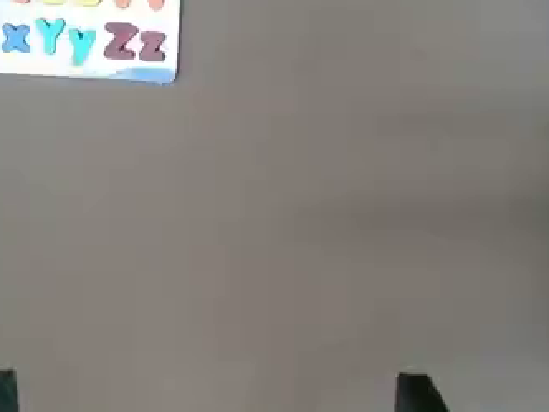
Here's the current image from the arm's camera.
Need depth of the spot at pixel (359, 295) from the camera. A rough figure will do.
~63 cm

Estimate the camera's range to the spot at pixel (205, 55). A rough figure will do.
~58 cm

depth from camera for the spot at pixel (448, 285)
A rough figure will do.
~63 cm

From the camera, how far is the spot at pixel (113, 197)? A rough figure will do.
~61 cm

